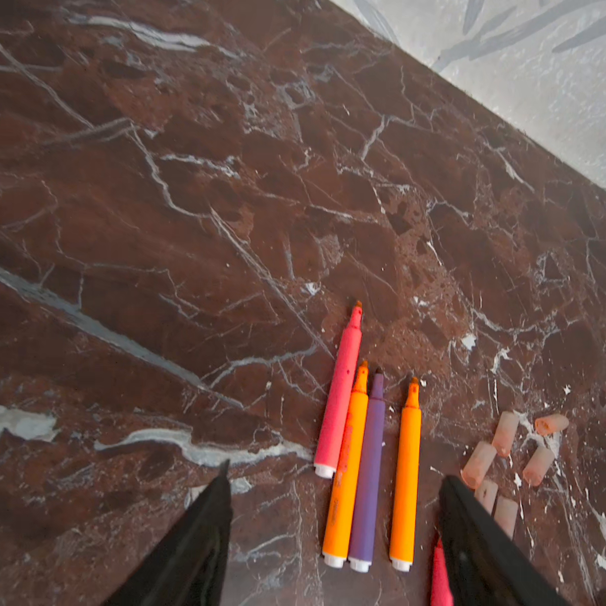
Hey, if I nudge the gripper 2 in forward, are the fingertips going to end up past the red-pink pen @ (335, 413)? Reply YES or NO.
NO
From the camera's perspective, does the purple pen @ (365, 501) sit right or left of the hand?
Right
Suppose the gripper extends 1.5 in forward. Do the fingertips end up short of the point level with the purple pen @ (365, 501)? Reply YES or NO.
YES
